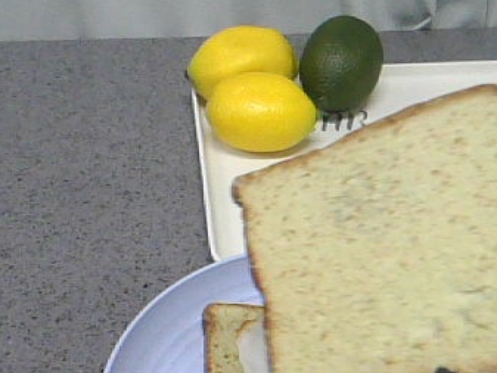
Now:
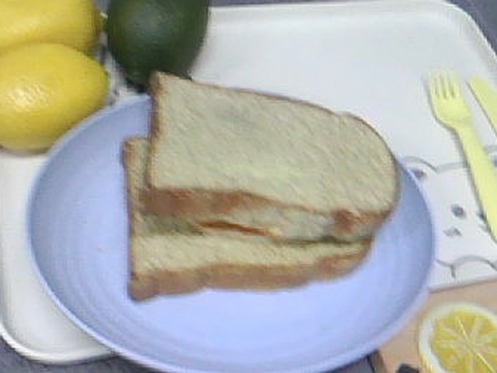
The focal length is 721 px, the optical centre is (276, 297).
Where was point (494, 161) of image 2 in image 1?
out of view
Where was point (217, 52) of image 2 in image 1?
[388, 96]
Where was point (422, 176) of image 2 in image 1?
out of view
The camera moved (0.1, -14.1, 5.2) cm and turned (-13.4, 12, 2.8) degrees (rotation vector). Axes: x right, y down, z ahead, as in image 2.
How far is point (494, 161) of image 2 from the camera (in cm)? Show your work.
Same point in image 1: out of view, so can't triangulate
Depth by eye ≈ 50.6 cm
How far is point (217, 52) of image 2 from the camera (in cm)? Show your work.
Same point in image 1: (388, 96)
Lens distortion: small
Without the rotation = (388, 96) rotated by (13.4, -12, -2.8) degrees = (224, -102)
Shift in y = -102 − 52 = -154 px
Pixels from centre = -102 − 297 = -399 px
Depth = (focal length × move down − pixels from centre × move ahead) / shift = (721 × (-14.1) − (-399) × 5.2) / (-154) = (-10166.1 − (-2074.8)) / (-154) = -8091.3 / (-154) = 52.5 cm
